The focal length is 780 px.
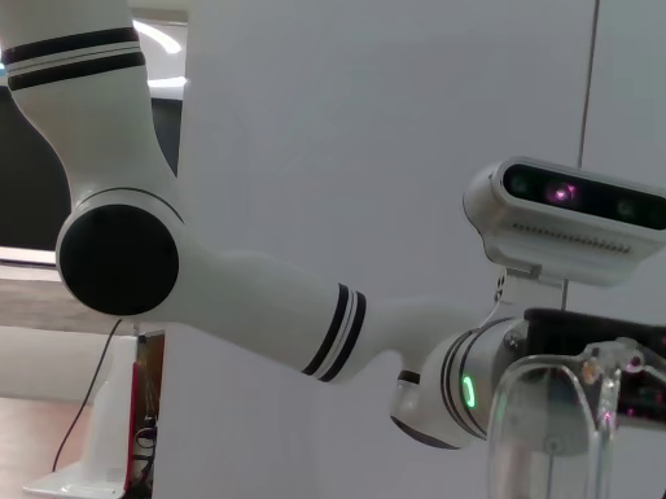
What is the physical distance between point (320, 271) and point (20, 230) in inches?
142.73

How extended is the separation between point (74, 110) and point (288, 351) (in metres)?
0.181

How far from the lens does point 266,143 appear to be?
2.356 feet

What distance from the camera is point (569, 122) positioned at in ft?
2.281

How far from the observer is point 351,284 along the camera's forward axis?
2.357 ft

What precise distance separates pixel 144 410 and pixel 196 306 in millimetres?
1457

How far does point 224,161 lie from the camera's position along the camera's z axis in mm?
722

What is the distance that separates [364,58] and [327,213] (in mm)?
143

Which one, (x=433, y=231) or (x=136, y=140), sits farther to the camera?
(x=433, y=231)

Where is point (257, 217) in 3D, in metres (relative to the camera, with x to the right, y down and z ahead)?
(-0.070, -0.030, 0.723)

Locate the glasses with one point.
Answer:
[551,464]

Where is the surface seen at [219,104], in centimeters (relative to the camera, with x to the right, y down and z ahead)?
(-10.3, -13.3, 71.9)

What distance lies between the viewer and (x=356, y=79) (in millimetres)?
708

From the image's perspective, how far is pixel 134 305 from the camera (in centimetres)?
42.1

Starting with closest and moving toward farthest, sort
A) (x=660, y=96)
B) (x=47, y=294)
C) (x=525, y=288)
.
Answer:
(x=525, y=288) < (x=660, y=96) < (x=47, y=294)

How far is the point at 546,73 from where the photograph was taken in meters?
0.694

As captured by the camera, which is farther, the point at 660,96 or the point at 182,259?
the point at 660,96

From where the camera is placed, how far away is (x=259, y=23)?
2.336 feet
